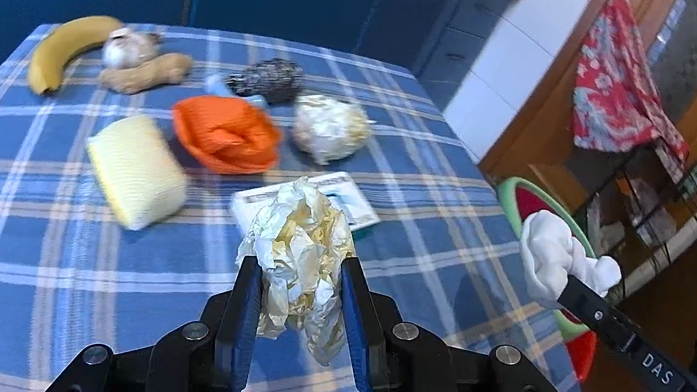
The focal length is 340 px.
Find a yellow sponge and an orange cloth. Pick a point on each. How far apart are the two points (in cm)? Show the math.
Yellow sponge: at (142, 181), depth ≈ 18.9 cm
Orange cloth: at (230, 137), depth ≈ 19.8 cm
Difference in the image plane ≈ 6.0 cm
Depth difference = 19.8 - 18.9 = 0.9 cm
Straight-line distance = sqrt(difference in the image plane^2 + depth difference^2) = sqrt(6.0^2 + 0.9^2) = 6.1 cm
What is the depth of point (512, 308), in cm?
23.7
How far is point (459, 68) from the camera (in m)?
1.268
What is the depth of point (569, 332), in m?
0.274
